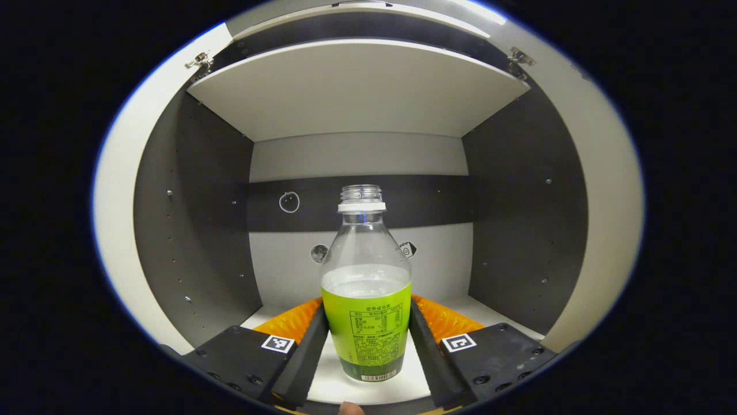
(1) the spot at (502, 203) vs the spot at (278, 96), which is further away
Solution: spot at (502, 203)
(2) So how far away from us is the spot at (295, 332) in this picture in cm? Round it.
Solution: 8
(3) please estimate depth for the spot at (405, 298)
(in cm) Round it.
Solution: 11
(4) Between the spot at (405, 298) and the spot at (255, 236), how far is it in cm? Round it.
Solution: 32
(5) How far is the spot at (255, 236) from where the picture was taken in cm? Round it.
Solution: 31
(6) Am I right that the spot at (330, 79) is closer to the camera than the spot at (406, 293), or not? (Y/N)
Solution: N
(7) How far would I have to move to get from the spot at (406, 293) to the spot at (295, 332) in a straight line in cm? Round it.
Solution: 8
